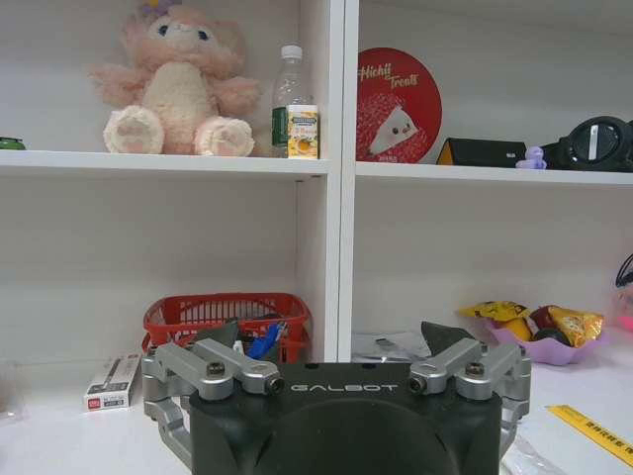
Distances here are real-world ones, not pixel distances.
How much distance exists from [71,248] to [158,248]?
0.14m

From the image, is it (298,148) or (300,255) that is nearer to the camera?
(298,148)

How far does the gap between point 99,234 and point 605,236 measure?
1.10 metres

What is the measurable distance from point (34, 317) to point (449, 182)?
0.75m

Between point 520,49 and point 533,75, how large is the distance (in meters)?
0.06

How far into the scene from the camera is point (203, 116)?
22.52 inches

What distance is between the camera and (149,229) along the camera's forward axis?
2.268ft

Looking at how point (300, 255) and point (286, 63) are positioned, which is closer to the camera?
point (286, 63)

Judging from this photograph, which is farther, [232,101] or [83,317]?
[83,317]

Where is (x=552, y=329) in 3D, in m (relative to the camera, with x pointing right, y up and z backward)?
(0.450, -0.164, -0.719)

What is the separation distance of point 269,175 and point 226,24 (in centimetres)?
29.4

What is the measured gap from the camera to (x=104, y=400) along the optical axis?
533 millimetres

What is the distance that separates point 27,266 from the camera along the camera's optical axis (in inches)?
25.88

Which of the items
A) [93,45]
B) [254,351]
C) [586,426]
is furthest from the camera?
[93,45]

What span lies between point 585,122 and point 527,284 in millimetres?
374

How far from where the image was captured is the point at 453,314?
850 millimetres

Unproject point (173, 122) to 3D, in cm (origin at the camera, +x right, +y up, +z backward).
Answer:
(-19.8, 17.1, -55.3)

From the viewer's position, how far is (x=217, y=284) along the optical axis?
72.8 cm

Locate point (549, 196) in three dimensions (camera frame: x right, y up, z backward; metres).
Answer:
(0.536, 0.101, -0.868)

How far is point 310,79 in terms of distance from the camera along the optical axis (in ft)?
1.96

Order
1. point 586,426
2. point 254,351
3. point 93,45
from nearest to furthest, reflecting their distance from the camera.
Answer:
point 254,351, point 586,426, point 93,45

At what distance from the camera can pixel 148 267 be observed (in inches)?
27.49

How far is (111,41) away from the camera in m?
0.65
